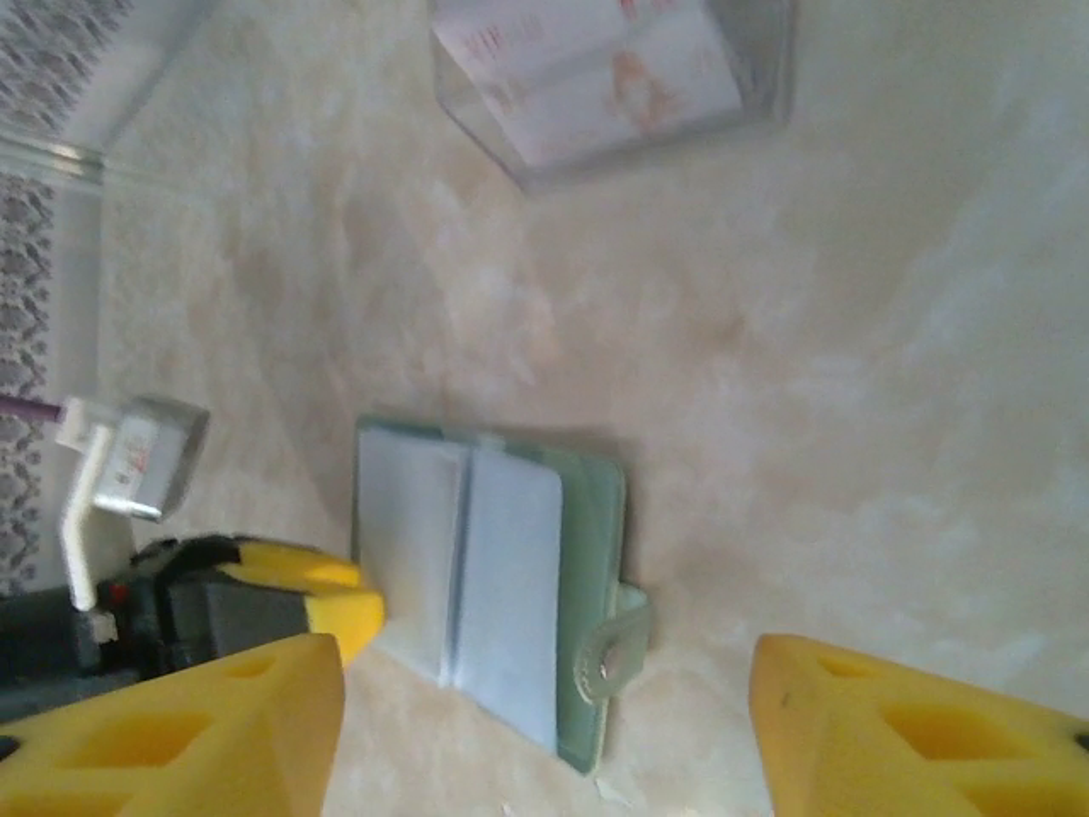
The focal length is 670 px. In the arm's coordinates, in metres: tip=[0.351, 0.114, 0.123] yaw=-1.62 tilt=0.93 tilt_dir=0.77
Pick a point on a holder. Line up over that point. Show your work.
Holder: pixel (509, 577)
Spot straight below the gripper: (846, 590)
Error right in the picture ≈ -0.110 m
Error up in the picture ≈ -0.003 m
Picture right, in the arm's axes = (cos(yaw), sin(yaw)) = (cos(-1.62), sin(-1.62)) = (-0.049, -0.999)
Picture up, in the arm's axes = (-sin(yaw), cos(yaw)) = (0.999, -0.049)
Move = error right · picture right + error up · picture up = -0.110 · (-0.049, -0.999) + (-0.003) · (0.999, -0.049) = (0.002, 0.110) m
New position = tip + move = (0.351, 0.114) + (0.002, 0.110) = (0.353, 0.224) m
Length of the move = √(0.002² + 0.110²) = 0.110 m
Lined up before moving (within 0.02 m)? 0.110 ≥ 0.02, so no
